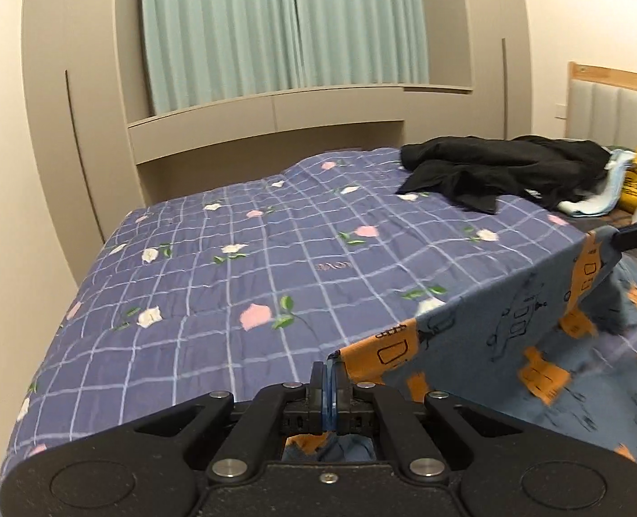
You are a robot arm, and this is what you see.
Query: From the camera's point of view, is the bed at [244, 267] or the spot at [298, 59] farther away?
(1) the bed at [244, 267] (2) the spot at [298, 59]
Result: 2
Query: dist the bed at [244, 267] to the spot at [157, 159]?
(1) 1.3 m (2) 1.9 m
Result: 1
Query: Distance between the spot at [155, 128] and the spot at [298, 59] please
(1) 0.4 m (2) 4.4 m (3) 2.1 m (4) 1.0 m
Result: 4
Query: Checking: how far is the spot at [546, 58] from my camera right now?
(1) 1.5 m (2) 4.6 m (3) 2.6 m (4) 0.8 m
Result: 1
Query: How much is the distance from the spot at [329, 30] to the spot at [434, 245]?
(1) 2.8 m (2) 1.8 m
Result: 2
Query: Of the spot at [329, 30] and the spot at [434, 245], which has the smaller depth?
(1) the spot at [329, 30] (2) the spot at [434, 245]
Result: 2
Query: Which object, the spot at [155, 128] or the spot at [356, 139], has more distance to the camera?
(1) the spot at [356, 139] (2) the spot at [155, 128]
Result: 1
